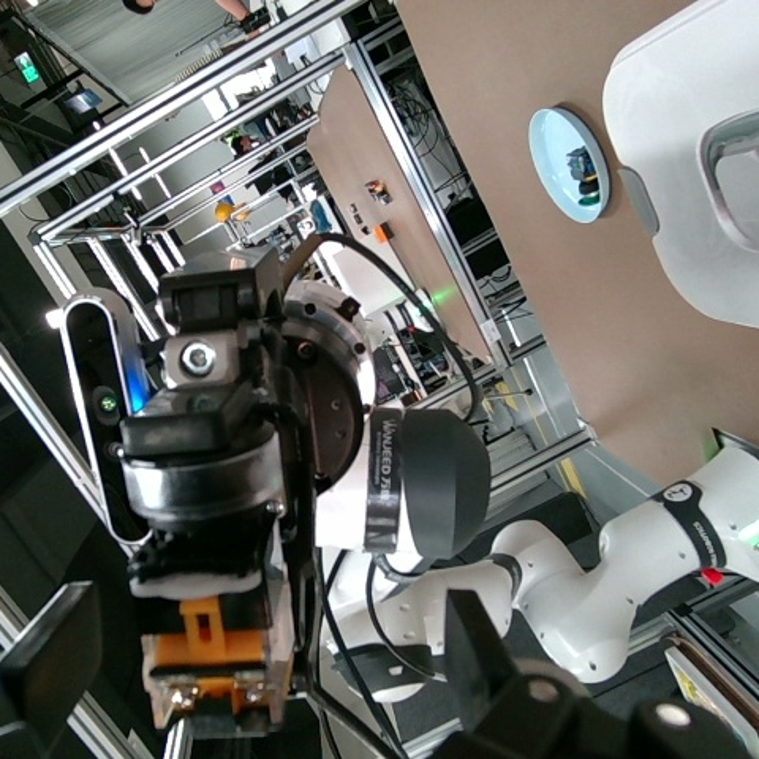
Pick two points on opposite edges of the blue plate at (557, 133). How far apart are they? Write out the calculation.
Actual span ~ 17.9 cm
Edge pixels: (543, 109), (597, 218)
Apparent span = sqrt((597 - 543)**2 + (218 - 109)**2) = 122 px
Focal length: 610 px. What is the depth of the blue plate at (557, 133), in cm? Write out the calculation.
Depth = focal length * actual span / apparent span = 610 * 17.9 / 122 = 89.5 cm
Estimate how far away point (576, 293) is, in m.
1.18
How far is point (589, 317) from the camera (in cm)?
117.5
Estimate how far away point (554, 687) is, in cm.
10.4
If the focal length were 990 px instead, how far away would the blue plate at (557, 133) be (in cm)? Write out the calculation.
Depth = focal length * actual span / apparent span = 990 * 17.9 / 122 = 145.3 cm
